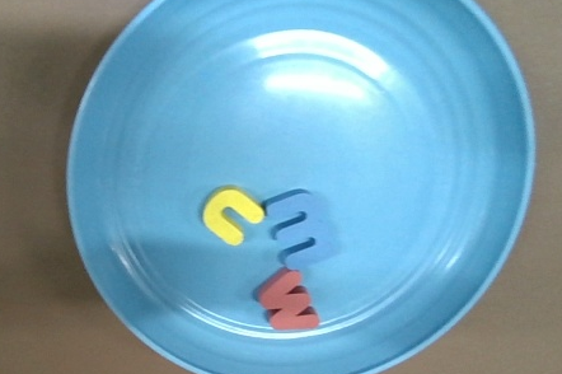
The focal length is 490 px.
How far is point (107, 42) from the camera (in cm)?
20.8
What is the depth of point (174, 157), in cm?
22.1
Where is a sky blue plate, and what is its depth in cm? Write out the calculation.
Position in the image: (328, 69)
Opposite edges: (89, 271), (514, 59)
Size in the image = √((514 − 89)² + (271 − 59)²) = 475 px
Actual size ≈ 19.3 cm
Distance from the camera = focal length × actual size ÷ size in the image = 490 × 19.3 ÷ 475 = 19.9 cm
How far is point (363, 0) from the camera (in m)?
0.193
